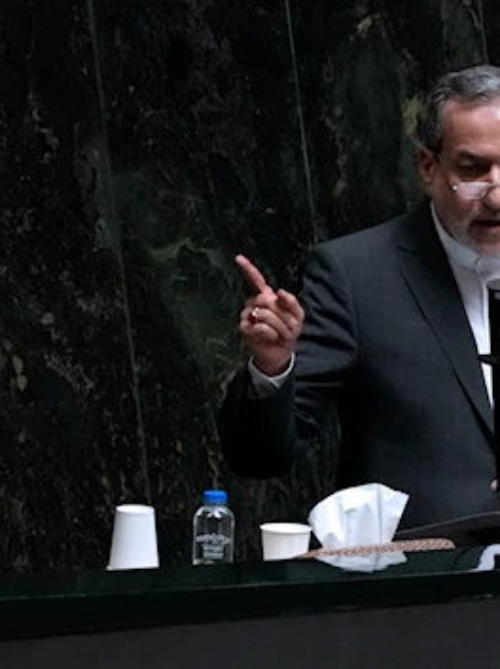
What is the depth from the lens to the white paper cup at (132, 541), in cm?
699.6
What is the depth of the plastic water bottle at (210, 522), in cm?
773.4
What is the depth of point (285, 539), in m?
7.016
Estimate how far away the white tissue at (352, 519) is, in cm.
672.7
